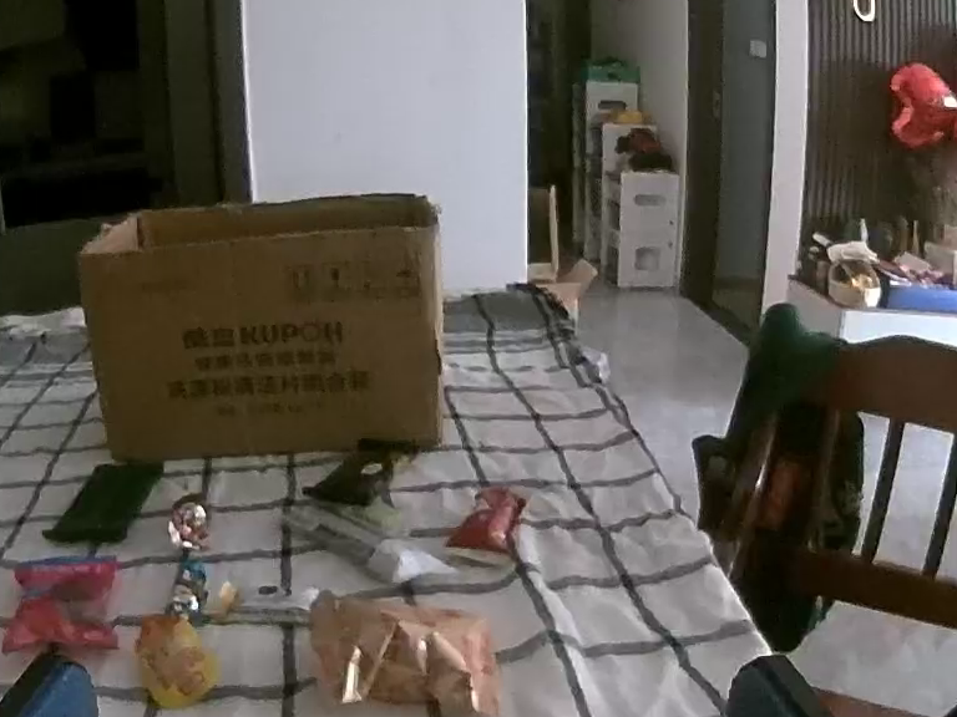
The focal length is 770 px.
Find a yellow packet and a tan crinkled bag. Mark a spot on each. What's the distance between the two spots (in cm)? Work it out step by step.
Yellow packet: pixel (176, 659), depth ≈ 30.6 cm
Tan crinkled bag: pixel (409, 649), depth ≈ 28.8 cm
Difference in the image plane ≈ 10.0 cm
Depth difference = 30.6 - 28.8 = 1.8 cm
Straight-line distance = √(difference in the image plane² + depth difference²) = √(10.0² + 1.8²) = 10.2 cm
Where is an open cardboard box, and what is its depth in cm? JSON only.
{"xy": [272, 344], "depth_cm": 47.8}
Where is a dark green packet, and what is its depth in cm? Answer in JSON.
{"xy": [104, 502], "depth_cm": 44.5}
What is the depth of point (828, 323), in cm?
215.2
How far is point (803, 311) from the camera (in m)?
2.313
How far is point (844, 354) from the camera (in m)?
0.523
